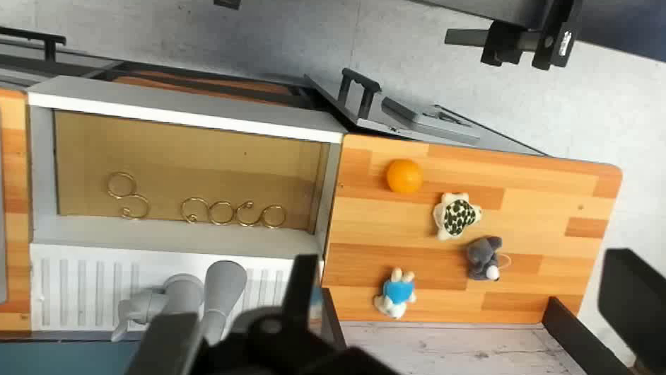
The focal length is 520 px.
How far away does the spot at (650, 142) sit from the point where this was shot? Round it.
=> 121cm
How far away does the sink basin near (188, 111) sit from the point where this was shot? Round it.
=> 57cm
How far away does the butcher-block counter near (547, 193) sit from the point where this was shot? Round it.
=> 63cm
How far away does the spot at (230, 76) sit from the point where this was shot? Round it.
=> 104cm
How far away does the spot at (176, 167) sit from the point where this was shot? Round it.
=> 67cm
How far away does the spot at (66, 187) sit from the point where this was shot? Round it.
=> 66cm
